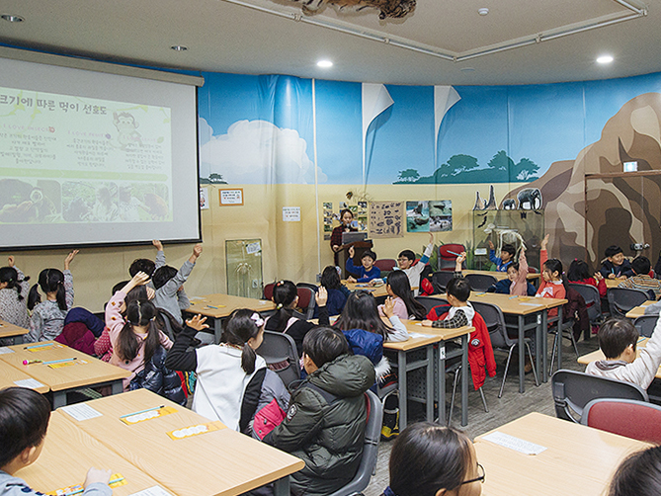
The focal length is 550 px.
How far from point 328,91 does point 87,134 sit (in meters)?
3.60

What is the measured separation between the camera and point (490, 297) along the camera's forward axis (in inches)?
230

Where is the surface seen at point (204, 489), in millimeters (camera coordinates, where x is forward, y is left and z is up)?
(1916, 412, -807)

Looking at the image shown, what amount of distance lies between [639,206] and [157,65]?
25.1 feet

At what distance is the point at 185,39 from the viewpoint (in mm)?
6750

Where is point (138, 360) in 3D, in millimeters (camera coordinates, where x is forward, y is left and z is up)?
(3953, 1285, -765)

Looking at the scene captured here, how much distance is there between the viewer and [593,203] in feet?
29.1

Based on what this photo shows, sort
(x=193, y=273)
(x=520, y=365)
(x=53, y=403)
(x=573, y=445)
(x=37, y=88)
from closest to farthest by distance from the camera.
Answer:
1. (x=573, y=445)
2. (x=53, y=403)
3. (x=520, y=365)
4. (x=37, y=88)
5. (x=193, y=273)

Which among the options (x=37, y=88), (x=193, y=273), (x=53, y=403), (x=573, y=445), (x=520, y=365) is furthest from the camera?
(x=193, y=273)

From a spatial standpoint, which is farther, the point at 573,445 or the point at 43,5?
the point at 43,5

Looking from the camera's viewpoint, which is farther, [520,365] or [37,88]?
[37,88]

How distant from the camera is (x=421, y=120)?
9.50 meters

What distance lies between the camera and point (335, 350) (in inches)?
107

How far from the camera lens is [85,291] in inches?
297

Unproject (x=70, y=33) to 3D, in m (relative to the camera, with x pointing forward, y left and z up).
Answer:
(6.56, 2.89, 2.43)

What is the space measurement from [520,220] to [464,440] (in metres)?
8.60

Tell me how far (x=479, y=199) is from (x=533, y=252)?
4.39 feet

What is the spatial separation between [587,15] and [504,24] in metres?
0.91

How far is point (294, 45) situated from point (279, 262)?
10.9 ft

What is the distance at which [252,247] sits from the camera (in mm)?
8575

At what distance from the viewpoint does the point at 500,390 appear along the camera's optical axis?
199 inches

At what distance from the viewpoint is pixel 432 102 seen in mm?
9493

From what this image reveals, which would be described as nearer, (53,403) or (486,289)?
(53,403)
